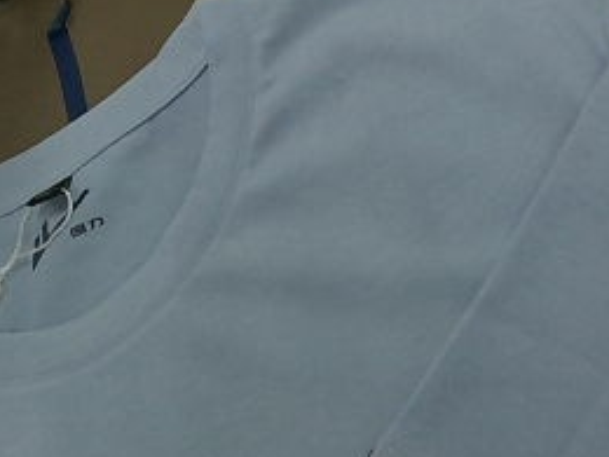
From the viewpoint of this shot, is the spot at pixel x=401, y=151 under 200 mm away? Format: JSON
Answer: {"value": false}
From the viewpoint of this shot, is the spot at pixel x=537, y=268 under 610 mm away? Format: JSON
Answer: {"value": true}
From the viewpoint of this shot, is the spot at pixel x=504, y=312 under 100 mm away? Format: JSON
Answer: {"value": false}
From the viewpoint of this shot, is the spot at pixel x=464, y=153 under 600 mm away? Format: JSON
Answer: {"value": true}
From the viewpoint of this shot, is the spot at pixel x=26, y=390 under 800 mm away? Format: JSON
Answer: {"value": true}
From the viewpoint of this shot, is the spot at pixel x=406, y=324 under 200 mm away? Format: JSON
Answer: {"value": false}
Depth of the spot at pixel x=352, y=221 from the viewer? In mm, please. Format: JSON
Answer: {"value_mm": 359}
